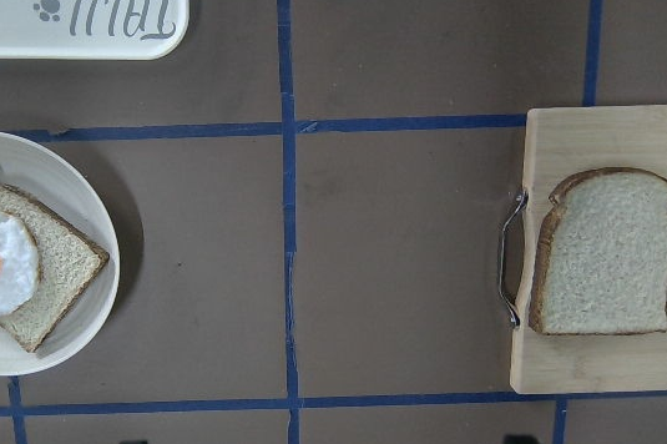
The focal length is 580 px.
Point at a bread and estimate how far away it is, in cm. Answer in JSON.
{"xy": [607, 232], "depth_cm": 45.4}
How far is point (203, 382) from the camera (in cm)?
50.7
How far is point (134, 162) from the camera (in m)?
0.47
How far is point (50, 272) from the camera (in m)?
0.47
